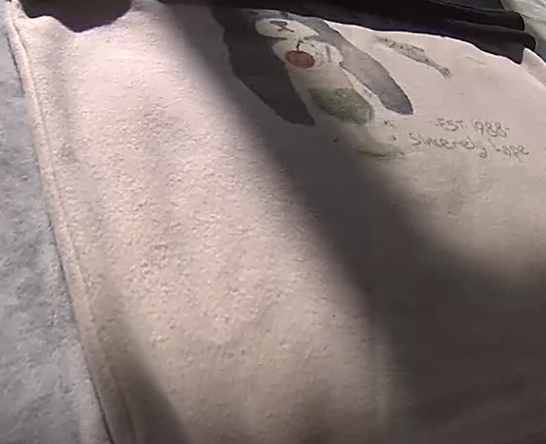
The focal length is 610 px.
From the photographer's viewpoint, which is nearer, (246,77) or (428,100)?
(246,77)

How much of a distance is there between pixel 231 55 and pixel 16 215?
0.477 feet

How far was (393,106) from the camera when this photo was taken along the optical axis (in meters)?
0.31

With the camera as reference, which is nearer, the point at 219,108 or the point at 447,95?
the point at 219,108

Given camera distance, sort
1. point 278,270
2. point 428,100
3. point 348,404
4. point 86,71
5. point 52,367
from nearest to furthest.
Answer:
point 52,367 → point 348,404 → point 278,270 → point 86,71 → point 428,100

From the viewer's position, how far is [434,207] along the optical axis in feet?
0.88

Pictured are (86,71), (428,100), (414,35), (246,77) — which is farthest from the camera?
(414,35)

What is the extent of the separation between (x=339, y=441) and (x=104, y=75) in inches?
7.04

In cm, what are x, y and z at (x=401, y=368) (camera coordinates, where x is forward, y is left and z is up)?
(20.4, -4.5, -4.9)

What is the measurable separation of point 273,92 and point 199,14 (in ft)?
0.22

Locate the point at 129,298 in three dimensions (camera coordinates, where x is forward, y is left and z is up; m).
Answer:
(0.186, 0.045, -0.023)

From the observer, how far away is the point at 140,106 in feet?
0.81

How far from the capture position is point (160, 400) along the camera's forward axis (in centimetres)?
16.7

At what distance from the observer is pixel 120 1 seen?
0.30 metres

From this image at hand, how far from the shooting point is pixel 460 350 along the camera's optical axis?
8.65 inches

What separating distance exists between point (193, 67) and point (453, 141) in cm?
13.8

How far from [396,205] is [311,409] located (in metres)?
0.11

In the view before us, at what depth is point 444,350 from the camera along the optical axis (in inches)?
8.54

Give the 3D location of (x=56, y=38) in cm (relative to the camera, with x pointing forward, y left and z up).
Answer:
(26.4, 9.6, 8.9)

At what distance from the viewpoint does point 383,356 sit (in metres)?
0.20

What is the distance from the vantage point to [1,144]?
0.703 feet

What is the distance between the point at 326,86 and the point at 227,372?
0.17 meters

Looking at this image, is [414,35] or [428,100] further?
[414,35]
